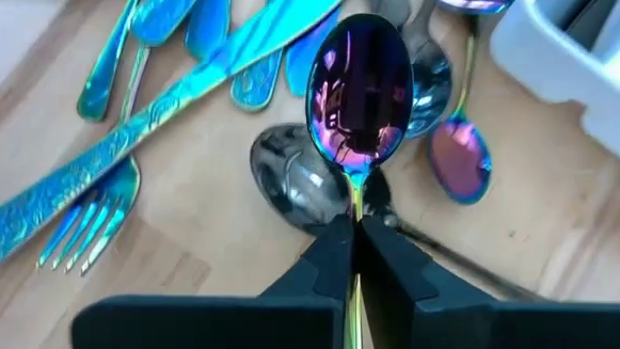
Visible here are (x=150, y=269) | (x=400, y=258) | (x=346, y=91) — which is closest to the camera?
(x=400, y=258)

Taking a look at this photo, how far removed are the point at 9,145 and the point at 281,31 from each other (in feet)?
0.443

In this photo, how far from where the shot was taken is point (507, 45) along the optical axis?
0.151m

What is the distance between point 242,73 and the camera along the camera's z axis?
0.533 feet

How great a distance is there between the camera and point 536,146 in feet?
0.551

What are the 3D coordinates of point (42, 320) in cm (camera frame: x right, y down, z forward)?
(-11.6, 6.3, 14.9)

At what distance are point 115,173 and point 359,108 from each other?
4.52 inches

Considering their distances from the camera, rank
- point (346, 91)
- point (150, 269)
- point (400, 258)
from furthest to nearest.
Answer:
point (150, 269)
point (346, 91)
point (400, 258)

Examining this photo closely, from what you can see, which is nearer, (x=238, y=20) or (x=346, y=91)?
(x=346, y=91)

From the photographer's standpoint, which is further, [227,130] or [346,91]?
[227,130]

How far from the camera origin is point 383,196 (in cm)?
15.3

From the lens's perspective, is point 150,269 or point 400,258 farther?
point 150,269

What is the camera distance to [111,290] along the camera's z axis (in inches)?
5.98

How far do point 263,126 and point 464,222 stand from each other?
0.105m

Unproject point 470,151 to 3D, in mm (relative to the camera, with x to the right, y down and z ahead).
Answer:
(71, -10, 152)

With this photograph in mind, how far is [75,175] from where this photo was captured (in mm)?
148

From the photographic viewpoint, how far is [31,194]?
147 mm

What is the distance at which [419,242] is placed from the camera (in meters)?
0.159

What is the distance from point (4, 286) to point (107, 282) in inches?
1.71

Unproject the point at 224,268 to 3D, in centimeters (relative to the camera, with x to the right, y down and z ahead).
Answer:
(-3.8, 4.2, 15.4)

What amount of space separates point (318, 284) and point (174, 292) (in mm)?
112

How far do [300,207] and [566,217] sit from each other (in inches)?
5.14

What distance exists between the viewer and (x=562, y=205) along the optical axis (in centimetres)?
16.5
